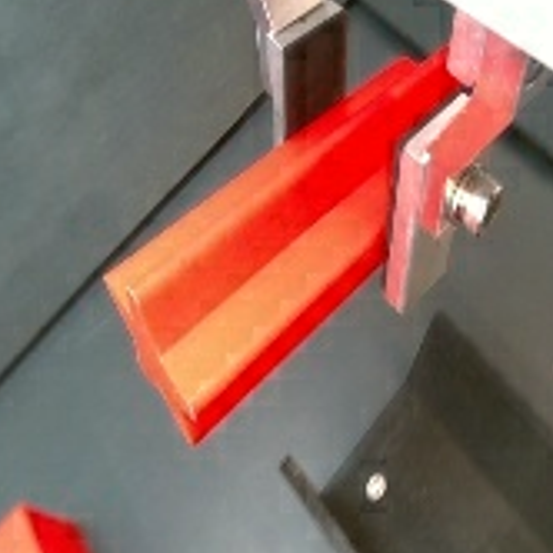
<question>Which is at less depth: point column 424, row 514 or point column 131, row 418?</question>
<answer>In the comparison between point column 424, row 514 and point column 131, row 418, the closer to the camera is point column 424, row 514.</answer>
<question>Relative to the camera, is point column 341, row 441 farther off than point column 41, row 121? Return a boolean.</question>
<answer>false</answer>
<question>Camera-to-point column 188, row 94 range, in inches?</question>
<answer>The z-distance from the camera to point column 188, row 94 is 15.8 in.</answer>
<question>What's the depth to point column 551, row 231, in inches?</question>
<answer>Point column 551, row 231 has a depth from the camera of 12.5 in.</answer>
<question>From where this photo was taken, how far away is point column 108, row 424, in inches?</question>
<answer>Looking through the camera, point column 108, row 424 is about 14.0 in away.</answer>
